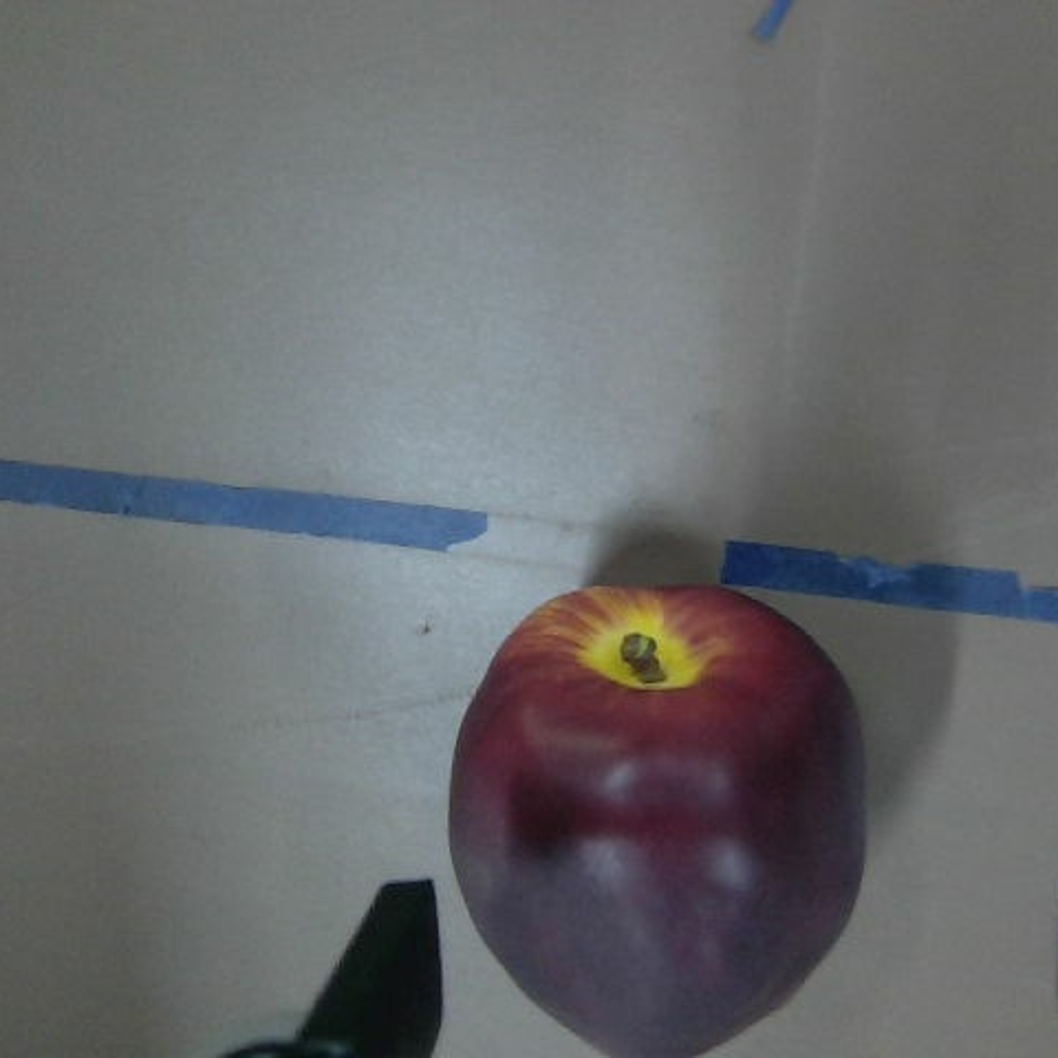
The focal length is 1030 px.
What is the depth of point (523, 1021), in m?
0.263
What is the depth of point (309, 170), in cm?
20.2
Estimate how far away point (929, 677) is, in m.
0.217
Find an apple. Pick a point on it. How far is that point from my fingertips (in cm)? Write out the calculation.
Where the fingertips would meet: at (743, 898), depth ≈ 16.0 cm
Apple: at (655, 799), depth ≈ 15.7 cm
Forward = object depth − fingertip depth = 15.7 − 16.0 = -0.3 cm
Right of the fingertips ≈ -1.4 cm
Down from the fingertips ≈ -1.6 cm
Total distance = √(forward² + right² + down²) = √((-0.3)² + (-1.4)² + (-1.6)²) = 2.1 cm
